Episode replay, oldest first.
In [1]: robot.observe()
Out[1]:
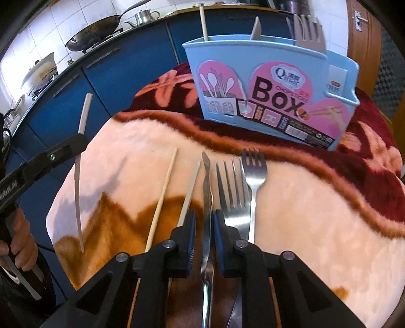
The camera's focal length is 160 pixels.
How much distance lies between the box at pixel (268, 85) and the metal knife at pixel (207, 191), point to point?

4.6 inches

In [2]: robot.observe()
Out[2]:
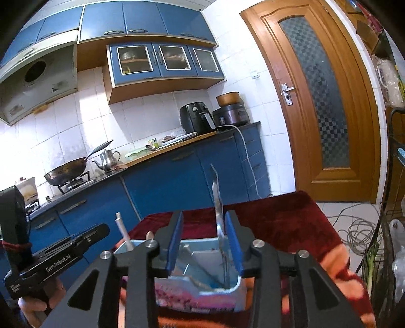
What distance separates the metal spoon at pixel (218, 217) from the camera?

7.0 inches

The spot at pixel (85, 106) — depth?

34.2 inches

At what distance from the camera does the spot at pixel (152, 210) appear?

30.0 inches

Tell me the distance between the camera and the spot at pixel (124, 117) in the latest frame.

43.0 inches

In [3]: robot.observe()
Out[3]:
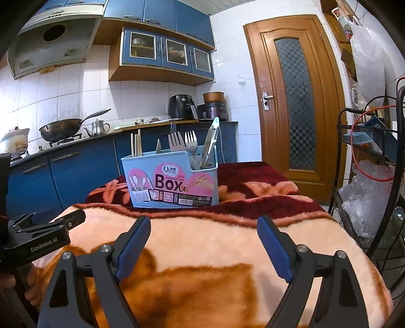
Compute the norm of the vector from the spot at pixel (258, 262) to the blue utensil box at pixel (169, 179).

7.9 inches

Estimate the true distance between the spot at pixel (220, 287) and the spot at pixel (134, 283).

3.5 inches

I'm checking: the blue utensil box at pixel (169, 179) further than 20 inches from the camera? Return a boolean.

false

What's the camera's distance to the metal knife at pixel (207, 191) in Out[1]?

5.5 inches

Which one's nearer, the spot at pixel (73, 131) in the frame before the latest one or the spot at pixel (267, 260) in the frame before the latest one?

the spot at pixel (267, 260) in the frame before the latest one

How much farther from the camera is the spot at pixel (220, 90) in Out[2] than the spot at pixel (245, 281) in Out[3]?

54.3 inches

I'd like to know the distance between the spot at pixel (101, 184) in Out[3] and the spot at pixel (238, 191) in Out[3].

27.7 inches

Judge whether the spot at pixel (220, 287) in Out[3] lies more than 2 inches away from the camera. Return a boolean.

true

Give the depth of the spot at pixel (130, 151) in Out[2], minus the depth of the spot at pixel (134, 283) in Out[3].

40.1 inches

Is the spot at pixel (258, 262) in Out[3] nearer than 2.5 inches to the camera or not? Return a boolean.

false

